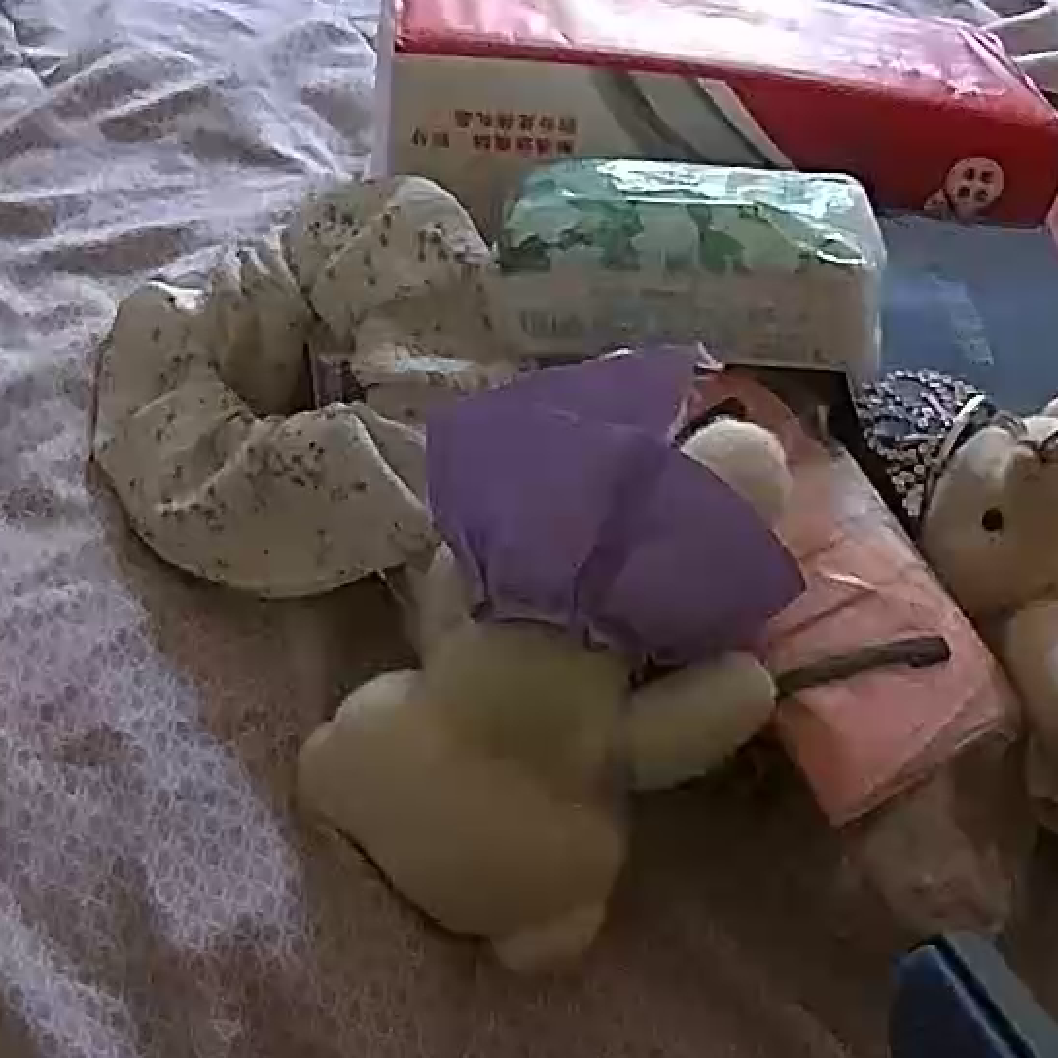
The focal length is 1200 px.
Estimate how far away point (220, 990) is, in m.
0.200
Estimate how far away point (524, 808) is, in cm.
19.3
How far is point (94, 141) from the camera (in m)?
0.334
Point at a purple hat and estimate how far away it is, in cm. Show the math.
Pixel: (572, 510)
Endpoints: (541, 372), (668, 665)
Span in pixels = √((668 - 541)² + (665 - 372)²) = 319 px
True span ≈ 5.2 cm
Depth = focal length · true span / span in pixels = 1200 · 5.2 / 319 = 19.6 cm
